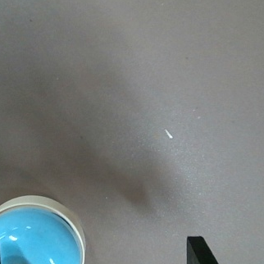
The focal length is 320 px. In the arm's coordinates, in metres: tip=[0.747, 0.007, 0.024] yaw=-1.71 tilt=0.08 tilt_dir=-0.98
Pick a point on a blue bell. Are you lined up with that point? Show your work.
Blue bell: pixel (30, 257)
Where the gripper would land: (93, 226)
Offset right in the image ≈ -0.030 m
Offset up in the image ≈ -0.001 m
Image right, in the arm's axes = (cos(yaw), sin(yaw)) = (cos(-1.71), sin(-1.71)) = (-0.139, -0.990)
Image up, in the arm's axes = (-sin(yaw), cos(yaw)) = (0.990, -0.139)
Move = offset right × image right + offset up × image up = -0.030 × (-0.139, -0.990) + (-0.001) × (0.990, -0.139) = (0.003, 0.030) m
New position = tip + move = (0.747, 0.007) + (0.003, 0.030) = (0.750, 0.037) m
Length of the move = √(0.003² + 0.030²) = 0.030 m
Lined up (within 0.02 m)? 0.030 ≥ 0.02, so no
